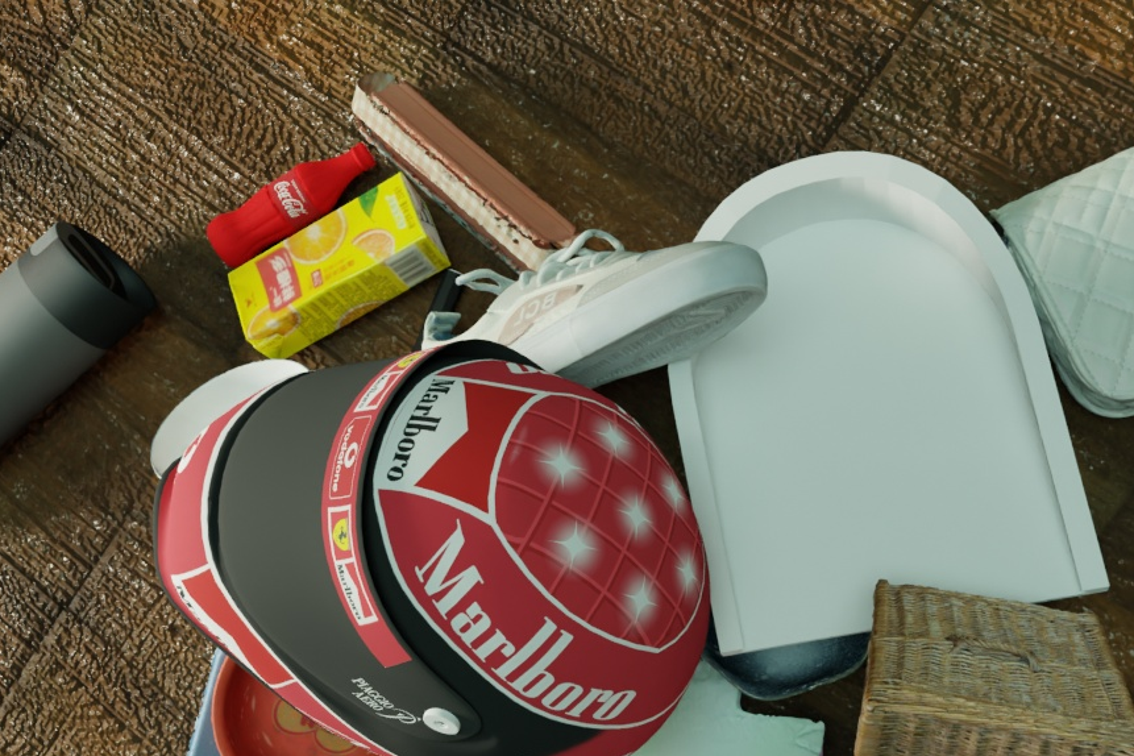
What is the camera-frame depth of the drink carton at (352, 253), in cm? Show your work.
Opposite edges: (240, 323), (430, 215)
True size across the view ≈ 14.0 cm
Apparent size = √((430 - 240)² + (323 - 215)²) = 219 px
Focal length ≈ 1210 px
Depth = focal length · true size / apparent size = 1210 · 14.0 / 219 = 77.4 cm
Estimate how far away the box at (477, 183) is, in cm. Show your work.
Opposite edges: (355, 88), (550, 252)
True size across the view ≈ 16.2 cm
Apparent size = √((550 - 355)² + (252 - 88)²) = 255 px
Depth = focal length · true size / apparent size = 1210 · 16.2 / 255 = 76.9 cm
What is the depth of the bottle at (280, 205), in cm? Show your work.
Opposite edges: (214, 250), (369, 151)
True size across the view ≈ 12.1 cm
Apparent size = √((369 - 214)² + (250 - 151)²) = 184 px
Depth = focal length · true size / apparent size = 1210 · 12.1 / 184 = 79.6 cm
